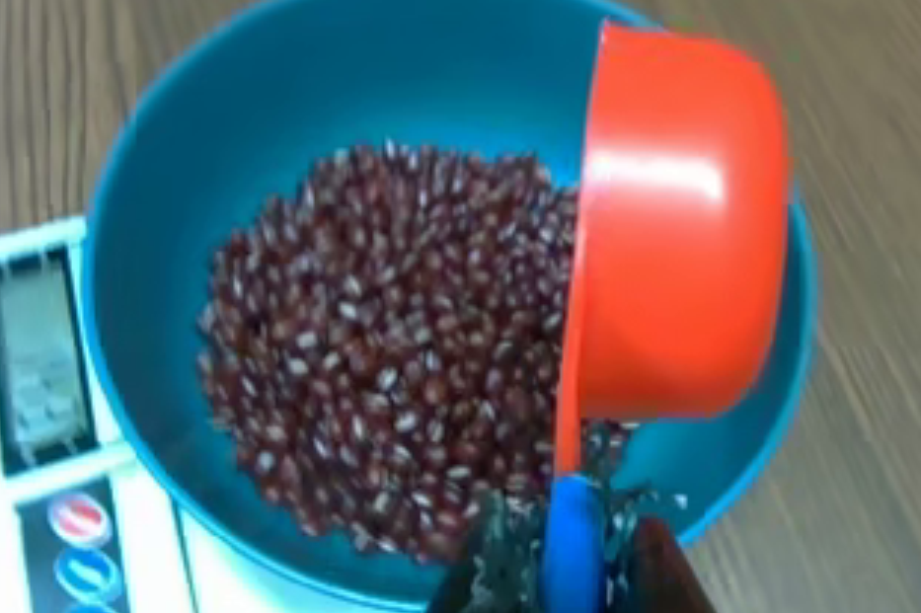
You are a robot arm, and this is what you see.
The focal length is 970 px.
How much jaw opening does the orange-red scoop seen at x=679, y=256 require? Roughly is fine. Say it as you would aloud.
three centimetres

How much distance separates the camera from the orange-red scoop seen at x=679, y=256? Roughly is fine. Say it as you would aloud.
thirteen centimetres

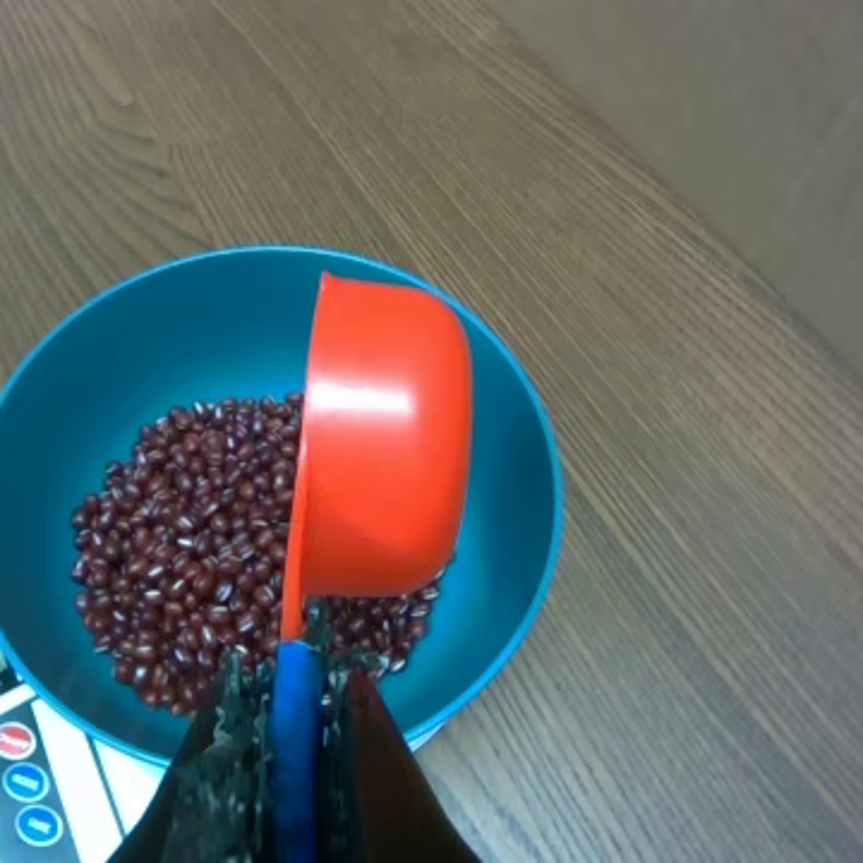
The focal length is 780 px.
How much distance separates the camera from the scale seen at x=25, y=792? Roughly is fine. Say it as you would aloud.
twenty-five centimetres

